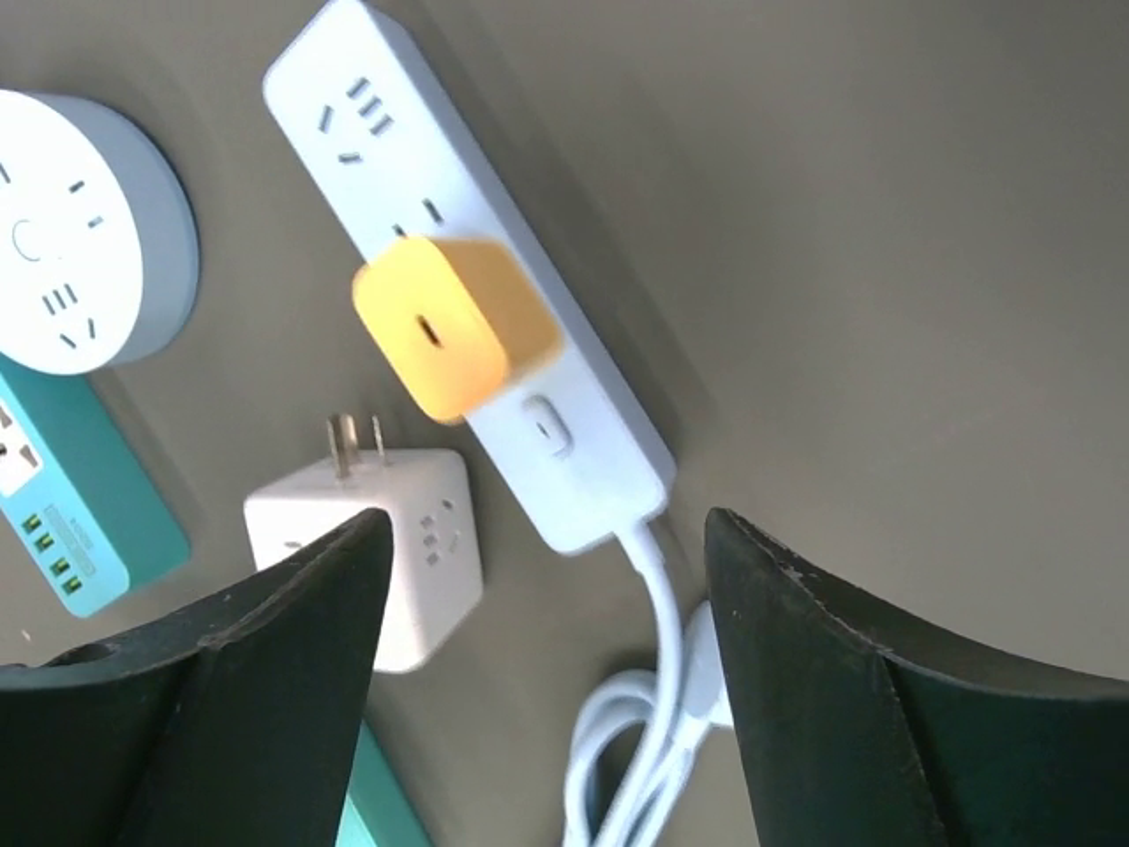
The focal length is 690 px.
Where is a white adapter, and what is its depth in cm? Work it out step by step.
Pixel: (99, 247)
Endpoints: (99, 104), (99, 366)
Apparent span = 366 − 104 = 262 px
Real span ≈ 9.3 cm
Distance = focal length × real span / apparent span = 690 × 9.3 / 262 = 24.5 cm
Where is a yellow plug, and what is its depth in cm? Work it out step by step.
Pixel: (452, 309)
Endpoints: (405, 239), (504, 387)
Apparent span = √((504 − 405)² + (387 − 239)²) = 178 px
Real span ≈ 4.1 cm
Distance = focal length × real span / apparent span = 690 × 4.1 / 178 = 15.9 cm
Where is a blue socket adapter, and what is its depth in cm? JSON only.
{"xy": [99, 533], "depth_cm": 28.0}
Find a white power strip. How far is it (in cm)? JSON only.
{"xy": [371, 122], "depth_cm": 19.9}
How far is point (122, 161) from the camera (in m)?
0.237
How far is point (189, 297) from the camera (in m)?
0.265
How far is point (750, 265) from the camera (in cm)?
20.2
